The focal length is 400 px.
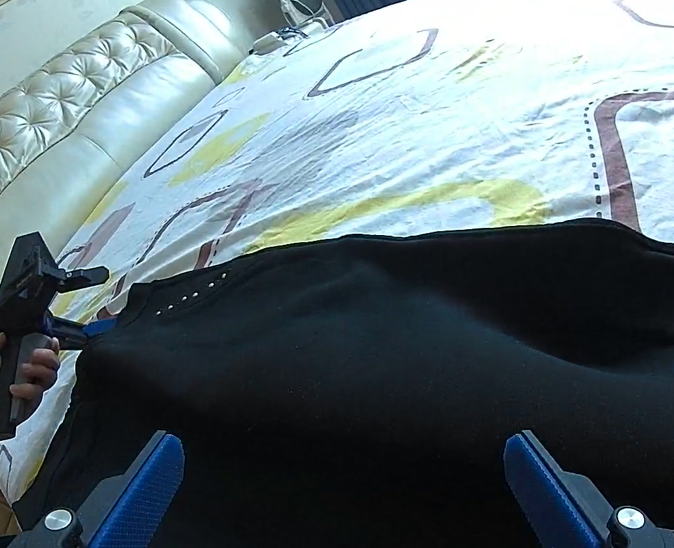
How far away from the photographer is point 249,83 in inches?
43.92

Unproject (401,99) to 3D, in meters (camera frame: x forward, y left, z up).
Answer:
(0.443, -0.075, 0.210)

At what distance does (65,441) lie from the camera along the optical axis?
285 mm

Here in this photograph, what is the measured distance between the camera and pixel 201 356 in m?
0.226

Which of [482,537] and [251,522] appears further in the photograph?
[251,522]

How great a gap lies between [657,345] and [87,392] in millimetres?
416

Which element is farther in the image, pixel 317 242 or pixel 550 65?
pixel 550 65

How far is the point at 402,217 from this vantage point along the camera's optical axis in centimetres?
27.6

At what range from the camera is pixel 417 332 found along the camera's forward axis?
0.175 metres

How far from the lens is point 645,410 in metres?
0.096

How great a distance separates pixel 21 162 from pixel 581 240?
1.248m

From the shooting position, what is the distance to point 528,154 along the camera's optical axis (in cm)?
26.5

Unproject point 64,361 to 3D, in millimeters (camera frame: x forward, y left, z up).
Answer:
(441, 370, -106)

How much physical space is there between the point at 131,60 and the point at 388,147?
4.293 ft

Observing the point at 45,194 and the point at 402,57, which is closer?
the point at 402,57

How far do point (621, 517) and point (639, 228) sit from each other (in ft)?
0.583

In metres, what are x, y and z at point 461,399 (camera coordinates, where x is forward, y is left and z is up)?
(0.133, -0.045, -0.044)

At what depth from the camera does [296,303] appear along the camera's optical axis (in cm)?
24.5

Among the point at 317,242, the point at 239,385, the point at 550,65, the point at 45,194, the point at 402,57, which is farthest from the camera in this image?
the point at 45,194

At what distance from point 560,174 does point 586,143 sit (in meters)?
0.047

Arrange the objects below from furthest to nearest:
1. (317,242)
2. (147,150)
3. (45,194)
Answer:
(147,150) → (45,194) → (317,242)

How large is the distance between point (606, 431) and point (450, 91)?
1.299 ft

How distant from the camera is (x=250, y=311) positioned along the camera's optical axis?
267 mm
